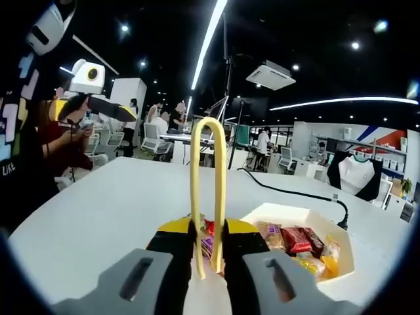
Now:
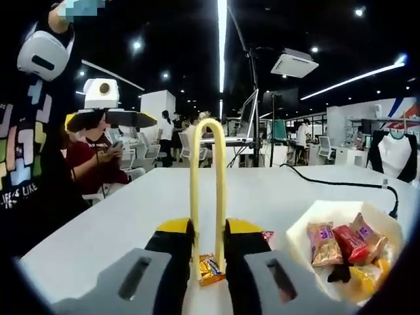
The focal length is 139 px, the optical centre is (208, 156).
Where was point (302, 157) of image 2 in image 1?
[262, 164]
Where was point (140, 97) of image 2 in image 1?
[113, 81]
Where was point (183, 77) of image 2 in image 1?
[159, 68]
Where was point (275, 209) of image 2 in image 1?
[228, 205]
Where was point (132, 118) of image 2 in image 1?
[114, 109]
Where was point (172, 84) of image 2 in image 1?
[146, 74]
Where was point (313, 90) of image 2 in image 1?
[284, 103]
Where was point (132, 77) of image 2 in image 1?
[110, 60]
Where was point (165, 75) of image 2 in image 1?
[143, 64]
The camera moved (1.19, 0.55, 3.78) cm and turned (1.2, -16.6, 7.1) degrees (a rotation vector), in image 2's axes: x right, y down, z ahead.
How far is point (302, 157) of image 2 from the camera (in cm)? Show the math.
Same point in image 1: (262, 164)
Lens distortion: too large to triangulate
Depth by eye: about 371.2 cm
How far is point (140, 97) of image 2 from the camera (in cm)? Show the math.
Same point in image 1: (113, 81)
Lens distortion: too large to triangulate
Depth by eye: about 458.9 cm
